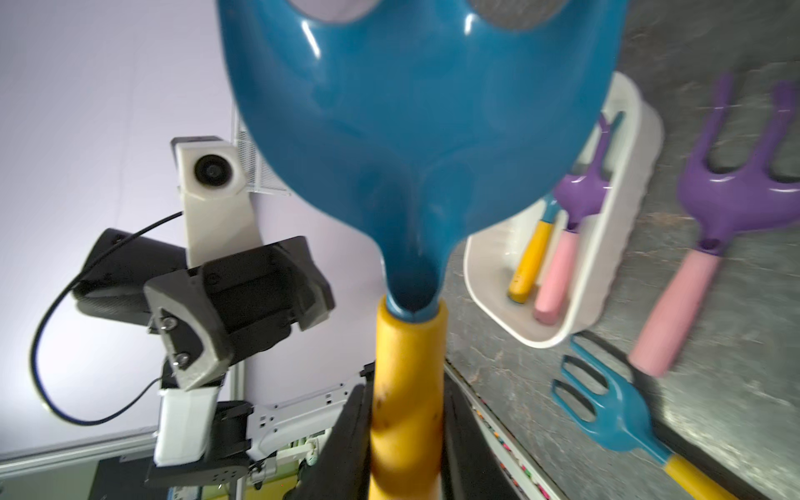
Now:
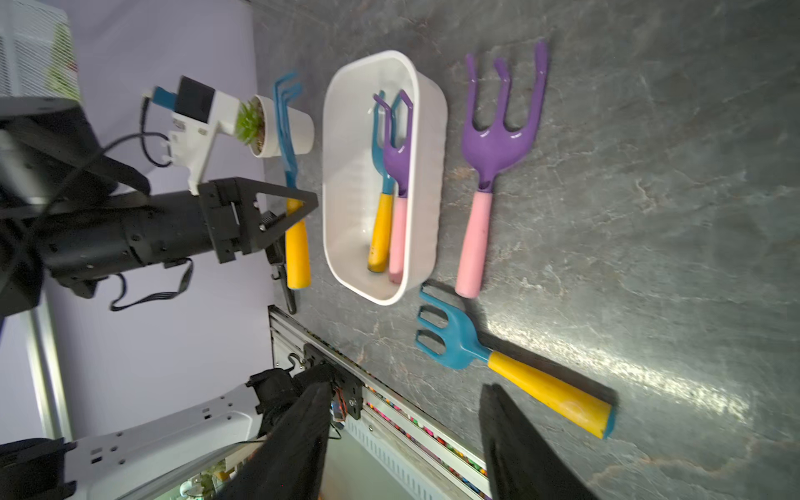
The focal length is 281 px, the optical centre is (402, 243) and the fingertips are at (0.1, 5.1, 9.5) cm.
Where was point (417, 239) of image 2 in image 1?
[590, 288]
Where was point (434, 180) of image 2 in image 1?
[624, 221]
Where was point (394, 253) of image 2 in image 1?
[546, 290]
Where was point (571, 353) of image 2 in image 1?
out of view
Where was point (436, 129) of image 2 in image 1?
[642, 162]
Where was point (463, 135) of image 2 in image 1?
[683, 174]
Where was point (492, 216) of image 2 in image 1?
[712, 286]
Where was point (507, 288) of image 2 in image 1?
[717, 383]
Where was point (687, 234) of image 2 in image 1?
out of view
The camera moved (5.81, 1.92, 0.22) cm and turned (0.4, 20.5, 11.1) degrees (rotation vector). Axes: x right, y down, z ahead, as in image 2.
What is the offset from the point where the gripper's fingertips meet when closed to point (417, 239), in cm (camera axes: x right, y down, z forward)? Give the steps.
Match in image 1: (590, 288)
Lens distortion: small
Corrected for the turn = (590, 288) rotated by (-0.4, -20.5, -11.1) degrees = (473, 260)
Shift in x = 473 − 417 = 56 px
Pixels from centre = 473 − 402 = 71 px
Depth = (focal length × move right − pixels from centre × move ahead) / shift = (281 × 5.81 − 71 × 0.22) / 56 = (1632.61 − 15.62) / 56 = 1616.99 / 56 = 28.9 cm
Right of the camera = (x − centre x) × depth / focal length = (417 − 402) × 28.9 / 281 = 1.5 cm
Down from the camera = (y − centre y) × depth / focal length = (239 − 243) × 28.9 / 281 = -0.4 cm
Offset = (right, down, depth) − fingertips = (1.5, -0.4, 28.9) − (0.1, 5.1, 9.5) = (1.4, -5.5, 19.4) cm
Between the fingers? no
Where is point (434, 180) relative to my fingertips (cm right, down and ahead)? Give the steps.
Match in image 1: (624, 221)
Lens distortion: small
Corrected for the turn = (624, 221) rotated by (-0.4, -20.5, -11.1) degrees = (486, 200)
Shift in x = 486 − 434 = 52 px
Pixels from centre = 486 − 402 = 84 px
Depth = (focal length × move right − pixels from centre × move ahead) / shift = (281 × 5.81 − 84 × 0.22) / 52 = (1632.61 − 18.48) / 52 = 1614.13 / 52 = 31.0 cm
Right of the camera ≈ 3.6 cm
Down from the camera ≈ -6.5 cm
Offset = (right, down, depth) − fingertips = (3.6, -6.5, 31.0) − (0.1, 5.1, 9.5) = (3.5, -11.6, 21.5) cm
Between the fingers? no
